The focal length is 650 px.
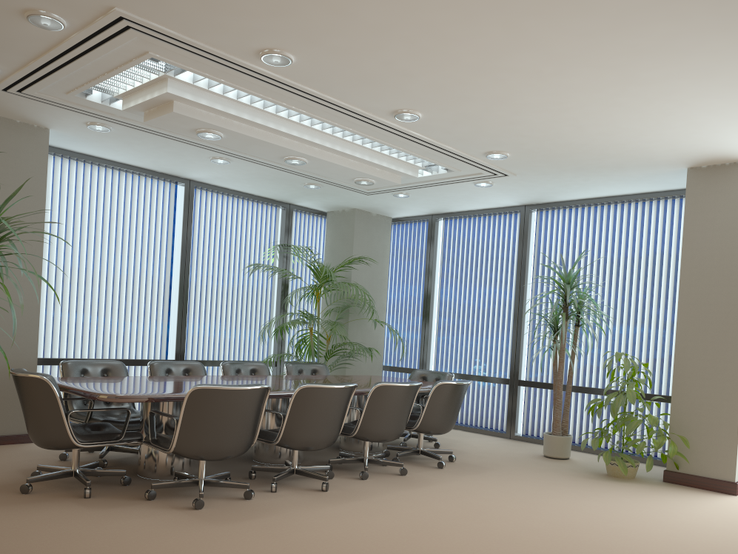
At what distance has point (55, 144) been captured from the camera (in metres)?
7.05

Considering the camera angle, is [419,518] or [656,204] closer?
[419,518]

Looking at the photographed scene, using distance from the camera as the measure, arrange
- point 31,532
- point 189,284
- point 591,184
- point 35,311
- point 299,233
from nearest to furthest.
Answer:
point 31,532, point 35,311, point 591,184, point 189,284, point 299,233

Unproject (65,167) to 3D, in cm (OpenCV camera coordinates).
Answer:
(-333, -120, 732)

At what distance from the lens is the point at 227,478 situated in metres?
4.96

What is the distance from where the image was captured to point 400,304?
10.1 metres

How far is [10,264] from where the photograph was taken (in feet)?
20.2

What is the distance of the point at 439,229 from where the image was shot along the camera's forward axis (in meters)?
9.64

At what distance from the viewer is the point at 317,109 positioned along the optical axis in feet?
17.8

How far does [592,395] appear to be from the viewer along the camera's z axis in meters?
7.77

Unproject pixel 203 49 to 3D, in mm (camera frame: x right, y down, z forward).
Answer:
(-1066, -1459, 4384)

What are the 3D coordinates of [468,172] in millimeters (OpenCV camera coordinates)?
(1065, -1105, 7109)

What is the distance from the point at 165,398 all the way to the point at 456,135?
3.32 meters

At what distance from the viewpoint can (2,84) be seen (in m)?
5.27

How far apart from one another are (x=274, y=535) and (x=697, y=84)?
4.00 m

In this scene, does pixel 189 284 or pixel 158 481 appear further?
pixel 189 284

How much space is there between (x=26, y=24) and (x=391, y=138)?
2.99 metres

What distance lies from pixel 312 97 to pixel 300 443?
2.64m

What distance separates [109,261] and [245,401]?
3985mm

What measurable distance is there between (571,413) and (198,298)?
195 inches

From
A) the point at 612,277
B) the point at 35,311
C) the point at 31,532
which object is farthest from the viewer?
the point at 612,277

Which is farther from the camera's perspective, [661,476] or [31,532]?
[661,476]

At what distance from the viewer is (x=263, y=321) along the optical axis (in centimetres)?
922
